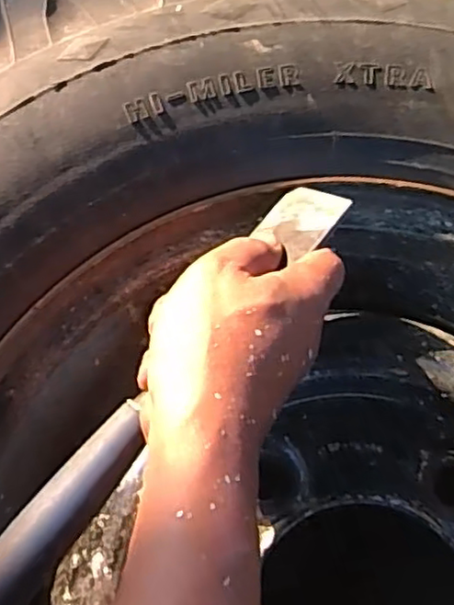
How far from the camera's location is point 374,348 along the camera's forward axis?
358mm

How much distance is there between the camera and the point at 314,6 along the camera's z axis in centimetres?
34.9

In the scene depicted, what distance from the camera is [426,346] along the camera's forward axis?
36.4 centimetres

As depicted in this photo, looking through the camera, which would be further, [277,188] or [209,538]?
[277,188]

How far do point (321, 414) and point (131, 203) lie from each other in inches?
5.93

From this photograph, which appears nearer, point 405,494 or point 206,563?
point 206,563

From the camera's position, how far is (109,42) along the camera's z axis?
335mm

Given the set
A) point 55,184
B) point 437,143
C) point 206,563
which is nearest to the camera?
point 206,563

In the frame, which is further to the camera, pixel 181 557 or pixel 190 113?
pixel 190 113

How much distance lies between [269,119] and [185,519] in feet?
0.691

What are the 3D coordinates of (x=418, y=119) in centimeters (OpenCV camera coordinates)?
(10.3, -9.9, 35.2)

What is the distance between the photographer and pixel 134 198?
1.115ft

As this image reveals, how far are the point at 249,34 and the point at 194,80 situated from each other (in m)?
0.040

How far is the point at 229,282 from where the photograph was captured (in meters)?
0.276

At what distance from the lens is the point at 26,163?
0.320 metres

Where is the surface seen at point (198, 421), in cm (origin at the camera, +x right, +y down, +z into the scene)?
(-1.1, 4.2, 24.0)

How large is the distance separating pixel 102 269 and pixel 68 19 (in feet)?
0.473

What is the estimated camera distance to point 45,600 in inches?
13.07

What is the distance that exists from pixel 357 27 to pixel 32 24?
0.180 m

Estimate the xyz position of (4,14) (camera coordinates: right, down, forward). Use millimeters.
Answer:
(-128, -166, 357)

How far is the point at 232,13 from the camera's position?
1.129 ft

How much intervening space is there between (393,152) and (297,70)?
69 mm

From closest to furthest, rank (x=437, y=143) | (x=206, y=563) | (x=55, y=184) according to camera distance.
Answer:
(x=206, y=563)
(x=55, y=184)
(x=437, y=143)
